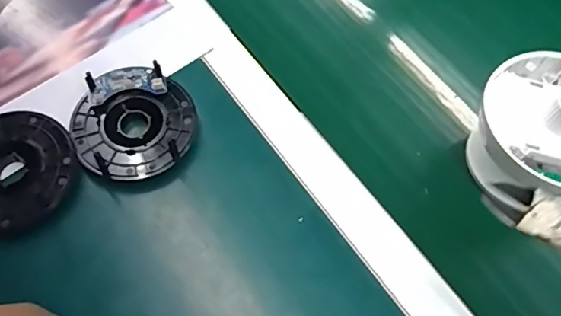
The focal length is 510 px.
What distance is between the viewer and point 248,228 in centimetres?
40.9

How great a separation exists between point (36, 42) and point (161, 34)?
0.117m

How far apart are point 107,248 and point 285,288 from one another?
0.140 metres

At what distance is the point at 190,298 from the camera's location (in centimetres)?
37.9

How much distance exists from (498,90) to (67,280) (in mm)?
360

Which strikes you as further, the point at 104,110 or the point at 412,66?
the point at 412,66

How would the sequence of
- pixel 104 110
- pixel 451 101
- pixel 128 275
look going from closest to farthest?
pixel 128 275
pixel 104 110
pixel 451 101

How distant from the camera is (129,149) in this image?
0.414 m

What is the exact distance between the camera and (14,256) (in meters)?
0.382

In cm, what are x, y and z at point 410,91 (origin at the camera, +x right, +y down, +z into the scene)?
(12.4, -6.3, 48.9)

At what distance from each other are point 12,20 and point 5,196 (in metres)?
0.193

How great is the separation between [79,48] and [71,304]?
239mm

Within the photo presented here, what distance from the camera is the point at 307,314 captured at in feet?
1.249

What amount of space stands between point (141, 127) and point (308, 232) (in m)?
0.172

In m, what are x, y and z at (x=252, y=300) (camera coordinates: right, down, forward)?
(-0.021, 0.105, 0.380)

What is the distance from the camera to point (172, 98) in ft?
1.432

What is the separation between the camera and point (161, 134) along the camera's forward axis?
423 millimetres

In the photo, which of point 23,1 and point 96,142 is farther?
point 23,1

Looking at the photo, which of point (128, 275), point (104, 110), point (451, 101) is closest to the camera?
point (128, 275)

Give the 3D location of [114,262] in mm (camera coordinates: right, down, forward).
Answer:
(-127, 80, 390)

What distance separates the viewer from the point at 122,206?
409mm

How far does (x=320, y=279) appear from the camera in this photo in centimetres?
39.3
